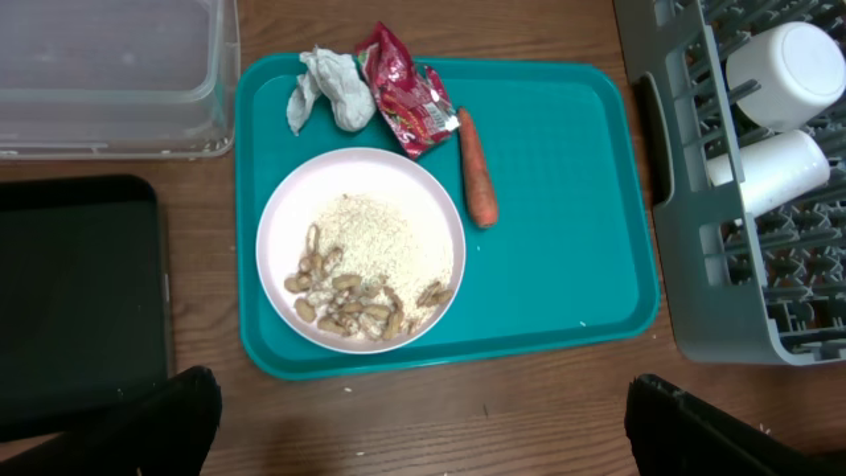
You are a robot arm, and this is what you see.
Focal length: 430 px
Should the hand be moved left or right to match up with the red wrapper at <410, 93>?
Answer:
left
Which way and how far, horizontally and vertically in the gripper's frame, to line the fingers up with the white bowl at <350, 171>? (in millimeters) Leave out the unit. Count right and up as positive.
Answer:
(-69, -48)
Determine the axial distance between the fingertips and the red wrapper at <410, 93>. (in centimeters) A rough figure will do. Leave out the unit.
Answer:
38
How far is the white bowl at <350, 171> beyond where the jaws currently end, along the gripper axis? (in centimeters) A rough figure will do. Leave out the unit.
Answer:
32
